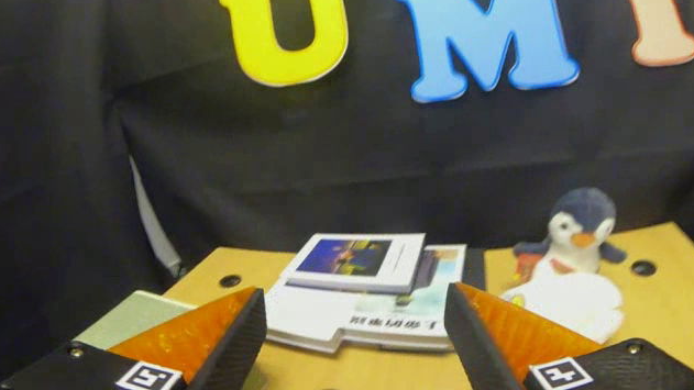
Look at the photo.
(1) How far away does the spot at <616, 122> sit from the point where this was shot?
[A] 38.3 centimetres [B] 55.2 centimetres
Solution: B
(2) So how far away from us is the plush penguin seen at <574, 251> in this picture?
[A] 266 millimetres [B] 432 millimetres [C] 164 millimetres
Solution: B
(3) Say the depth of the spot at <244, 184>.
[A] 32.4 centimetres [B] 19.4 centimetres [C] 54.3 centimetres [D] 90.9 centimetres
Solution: D
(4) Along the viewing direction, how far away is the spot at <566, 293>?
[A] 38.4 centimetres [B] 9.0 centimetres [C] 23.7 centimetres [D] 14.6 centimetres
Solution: A
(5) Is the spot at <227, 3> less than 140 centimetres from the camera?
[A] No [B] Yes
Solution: B
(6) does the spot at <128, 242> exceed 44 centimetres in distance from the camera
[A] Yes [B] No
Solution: A
